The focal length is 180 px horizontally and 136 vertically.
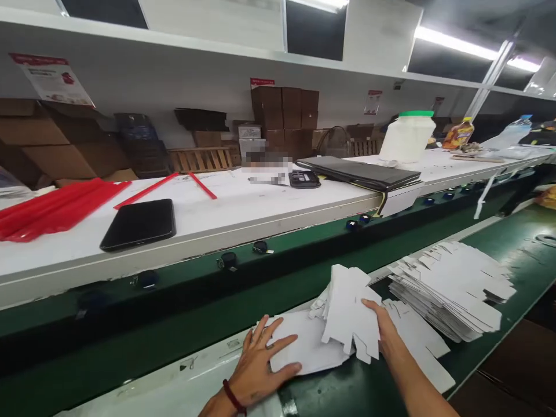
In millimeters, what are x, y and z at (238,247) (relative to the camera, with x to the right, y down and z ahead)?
(-167, 225, 808)

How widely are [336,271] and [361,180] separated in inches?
13.31

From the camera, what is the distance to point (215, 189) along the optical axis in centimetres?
44.4

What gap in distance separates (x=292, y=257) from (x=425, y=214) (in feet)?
3.014

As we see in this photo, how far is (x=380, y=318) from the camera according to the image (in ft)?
1.306

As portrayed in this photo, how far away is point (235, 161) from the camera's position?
3.468 metres

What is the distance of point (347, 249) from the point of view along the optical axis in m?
0.799

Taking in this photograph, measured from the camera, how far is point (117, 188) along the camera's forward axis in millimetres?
480

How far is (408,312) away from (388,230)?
51.6 centimetres

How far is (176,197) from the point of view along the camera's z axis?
407 mm

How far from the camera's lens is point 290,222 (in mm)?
961

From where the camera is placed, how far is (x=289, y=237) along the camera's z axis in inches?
34.56

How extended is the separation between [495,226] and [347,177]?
1214mm

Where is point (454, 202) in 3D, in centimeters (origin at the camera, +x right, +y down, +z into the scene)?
(127.1, -6.1, 120.0)

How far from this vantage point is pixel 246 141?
3287mm

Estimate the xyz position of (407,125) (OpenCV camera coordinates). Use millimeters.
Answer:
(431, -364, 570)
